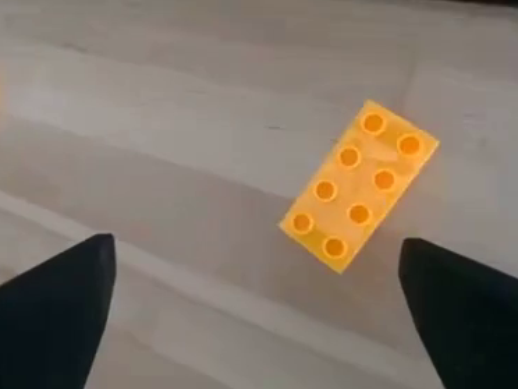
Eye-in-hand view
1. Work out how far the yellow eight-stud block at (361, 186) is from the camera's viewpoint.
A: 33.3 cm B: 17.9 cm C: 61.9 cm
B
2. What's the actual width across the yellow eight-stud block at (361, 186)?
A: 11.2 cm B: 3.2 cm C: 21.1 cm D: 6.0 cm
B
3. Could you tell me how long the yellow eight-stud block at (361, 186) is in the real world?
A: 10.8 cm B: 6.4 cm
B
